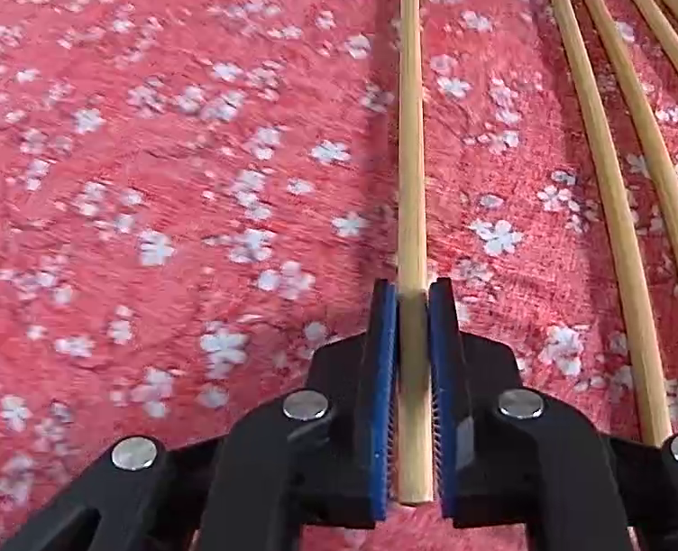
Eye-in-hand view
camera-nearest of point x=508, y=389 and point x=531, y=41	Point x=508, y=389.
point x=166, y=160 or point x=622, y=196 nearer camera	Point x=622, y=196.
distance between point x=518, y=178 and point x=531, y=41	63 mm.
